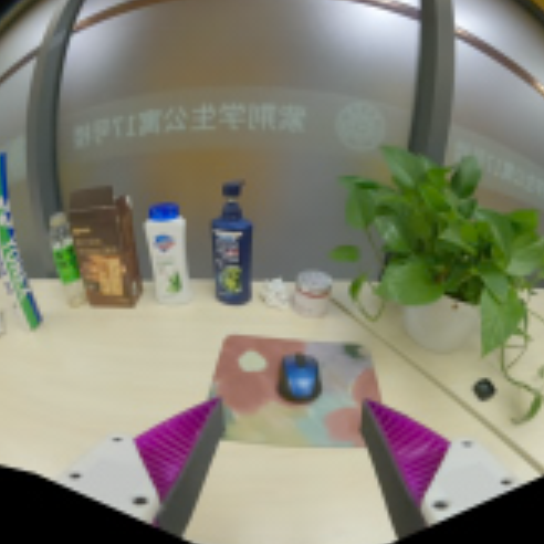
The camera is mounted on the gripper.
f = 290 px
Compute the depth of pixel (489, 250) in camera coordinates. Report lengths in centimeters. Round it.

Its depth is about 37 cm.

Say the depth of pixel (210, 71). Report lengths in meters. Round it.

0.53 m, roughly.

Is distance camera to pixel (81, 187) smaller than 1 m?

yes

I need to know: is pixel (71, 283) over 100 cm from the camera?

no

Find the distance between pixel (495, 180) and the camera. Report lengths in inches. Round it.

Close to 25 in.

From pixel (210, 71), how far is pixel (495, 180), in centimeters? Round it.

It's about 81 cm.

